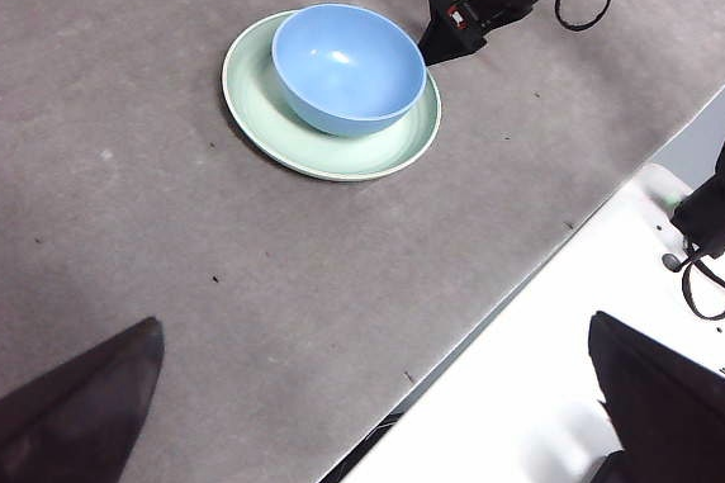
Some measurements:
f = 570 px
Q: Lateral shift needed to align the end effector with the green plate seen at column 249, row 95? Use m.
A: 0.116 meters left, approximately.
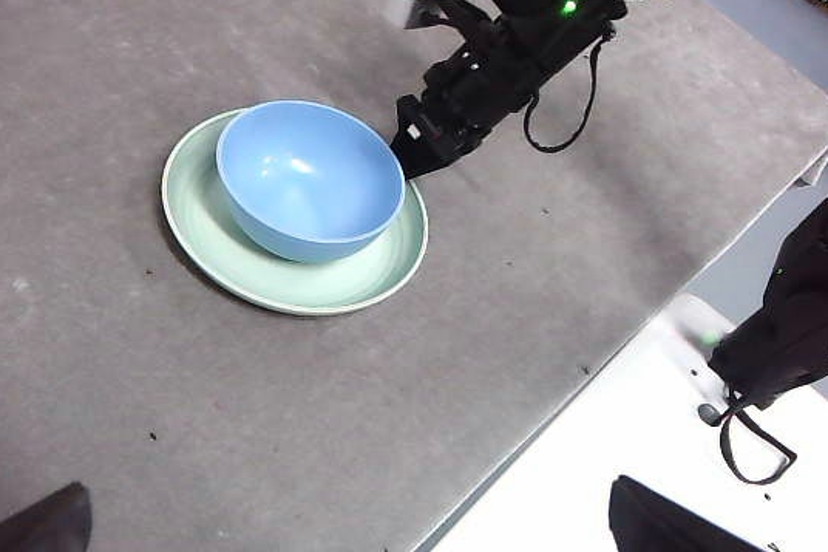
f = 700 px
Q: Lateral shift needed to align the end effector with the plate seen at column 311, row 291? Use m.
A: 0.031 meters left, approximately.
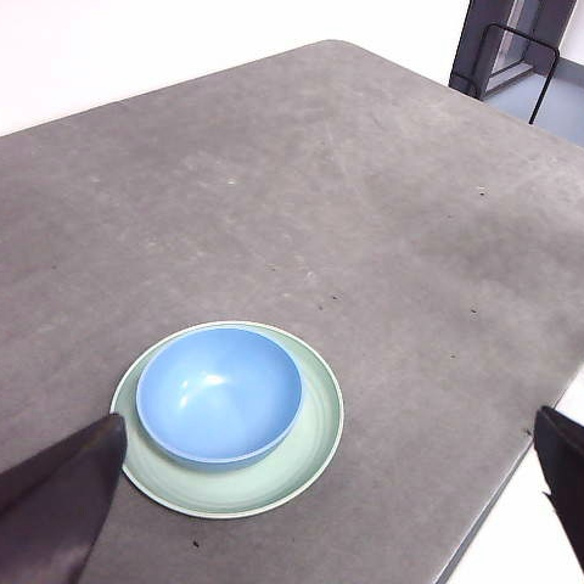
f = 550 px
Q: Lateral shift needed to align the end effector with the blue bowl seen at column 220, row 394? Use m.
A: 0.106 meters left, approximately.
